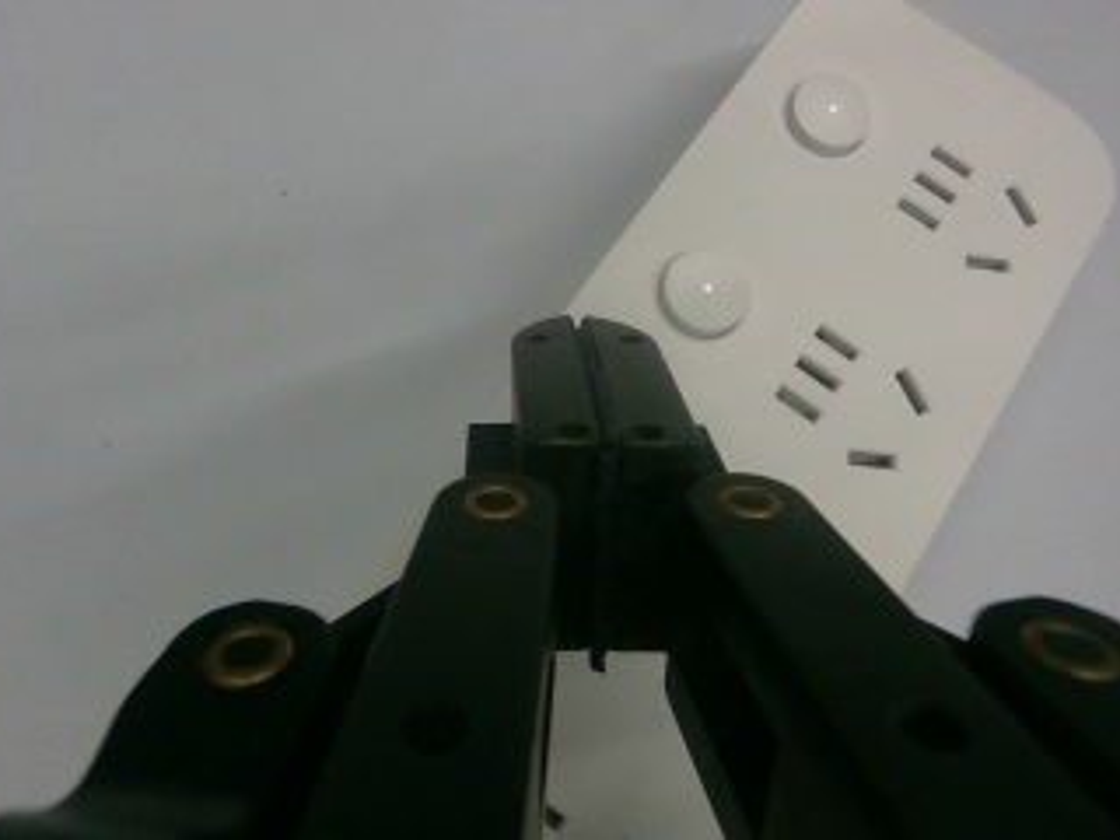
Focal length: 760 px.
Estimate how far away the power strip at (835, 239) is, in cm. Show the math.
Actual size ≈ 6.8 cm
Endpoints: (698, 137), (1021, 377)
Apparent size = sqrt((1021 - 698)^2 + (377 - 137)^2) = 402 px
Depth = focal length * actual size / apparent size = 760 * 6.8 / 402 = 12.9 cm
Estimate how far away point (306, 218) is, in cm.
15.5
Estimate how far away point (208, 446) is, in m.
0.142
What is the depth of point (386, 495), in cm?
14.3
